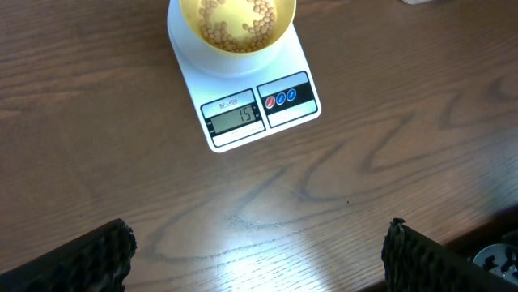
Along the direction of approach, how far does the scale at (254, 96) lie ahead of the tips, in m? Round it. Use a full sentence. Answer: In the pointing direction, the distance still to close between the jaws and the scale at (254, 96) is 0.25 meters.
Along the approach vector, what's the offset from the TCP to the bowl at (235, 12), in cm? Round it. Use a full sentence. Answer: To be level with the bowl at (235, 12), the gripper must still advance 27 centimeters.
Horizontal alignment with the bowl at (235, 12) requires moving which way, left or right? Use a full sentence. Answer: Compared with the jaws, the bowl at (235, 12) is off to the left.
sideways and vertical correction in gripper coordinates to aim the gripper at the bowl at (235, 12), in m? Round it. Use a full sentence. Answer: Aligning the claw with the bowl at (235, 12) in gripper coordinates takes 0.03 meters left and 0.08 meters up.
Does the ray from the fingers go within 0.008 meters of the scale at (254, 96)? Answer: No.
